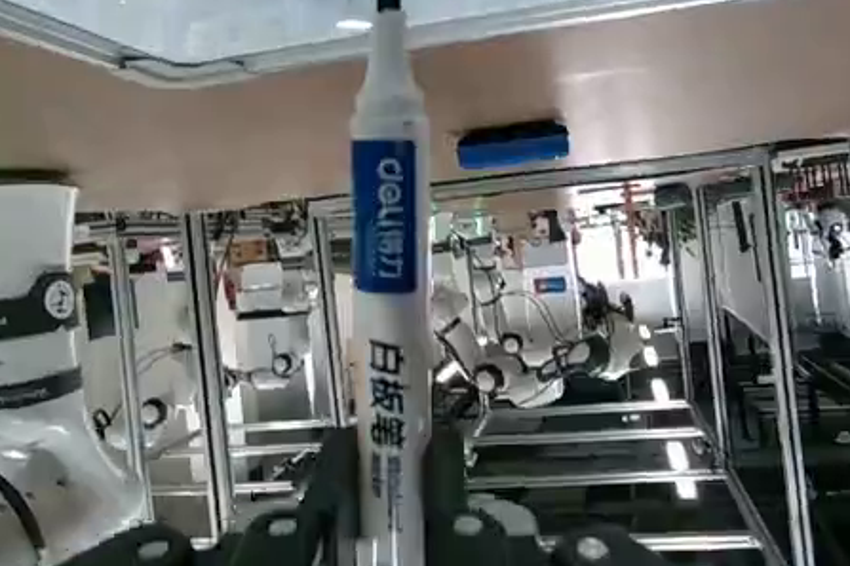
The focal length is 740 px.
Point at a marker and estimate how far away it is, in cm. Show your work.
Location: (392, 348)
Opposite edges: (354, 320), (428, 320)
Span in the image = 428 - 354 = 74 px
Real span: about 1.4 cm
Distance from the camera = focal length * real span / span in the image = 740 * 1.4 / 74 = 14.0 cm
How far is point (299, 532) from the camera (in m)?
0.107
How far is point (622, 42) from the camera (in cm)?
39.6
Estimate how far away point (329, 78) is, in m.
0.403
